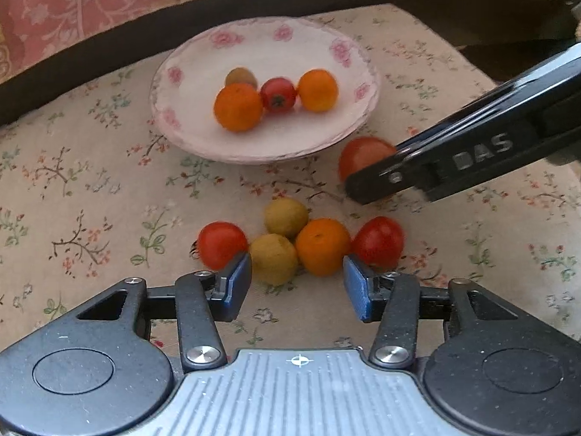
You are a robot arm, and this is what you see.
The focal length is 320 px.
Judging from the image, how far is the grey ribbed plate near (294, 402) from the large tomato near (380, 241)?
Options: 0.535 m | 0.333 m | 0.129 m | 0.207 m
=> 0.129 m
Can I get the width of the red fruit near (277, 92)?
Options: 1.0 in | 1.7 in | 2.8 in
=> 1.0 in
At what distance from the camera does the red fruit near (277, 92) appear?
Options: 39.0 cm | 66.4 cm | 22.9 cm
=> 22.9 cm
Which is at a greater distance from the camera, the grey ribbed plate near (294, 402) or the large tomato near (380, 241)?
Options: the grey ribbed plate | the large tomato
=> the large tomato
